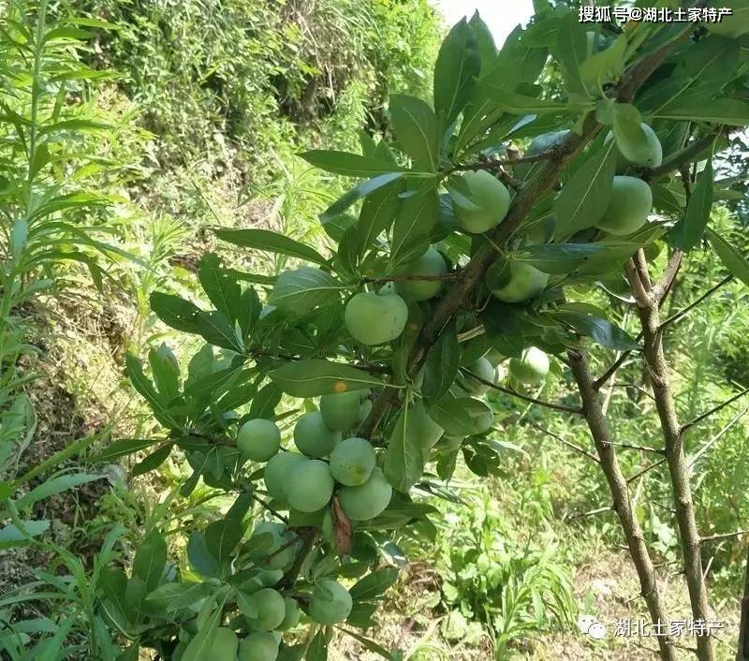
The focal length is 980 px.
1. Compute the depth of the green plum fruit at pixel (480, 201) in camera coordinates. Measure in mm. Spell it out.
six hundred ten millimetres
2. Compute the depth of the green leaf at pixel (321, 378) in camera coordinates. Measure in mm. Spell it out.
six hundred sixty-four millimetres
3. Compute the depth of the unripe plum at pixel (375, 317) in camera coordinates. Measure in mm. Spell it out.
six hundred thirty-five millimetres
4. Compute the depth of the thick tree branch at pixel (621, 497) in camera coordinates. Measure in mm. Spell it out.
nine hundred four millimetres
5. Would a 20 millimetres slot accommodate the green plum fruit at pixel (480, 201) widthwise? True or false?
false
6. How wide is the unripe plum at pixel (375, 317) from the gripper's point of view, in mm? Spell it out.
forty-one millimetres
7. Give an estimate of the distance between the thick tree branch at pixel (621, 497) and the green plum fruit at pixel (480, 201). Measure in mm. Spell it out.
four hundred eight millimetres
